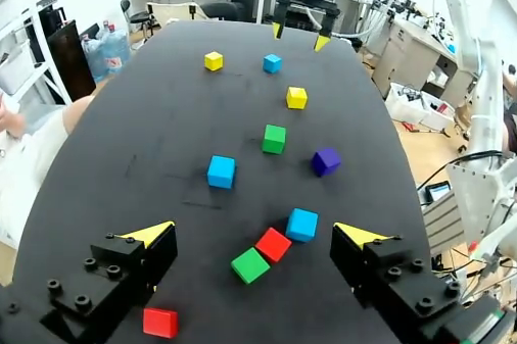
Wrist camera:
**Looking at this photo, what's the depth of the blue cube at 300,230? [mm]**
roughly 233 millimeters

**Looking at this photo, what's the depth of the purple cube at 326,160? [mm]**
roughly 297 millimeters

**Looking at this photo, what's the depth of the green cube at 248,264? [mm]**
roughly 205 millimeters

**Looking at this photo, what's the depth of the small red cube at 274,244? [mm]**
roughly 221 millimeters

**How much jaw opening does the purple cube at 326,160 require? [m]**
roughly 0.044 meters

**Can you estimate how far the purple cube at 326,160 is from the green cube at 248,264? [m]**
roughly 0.178 meters

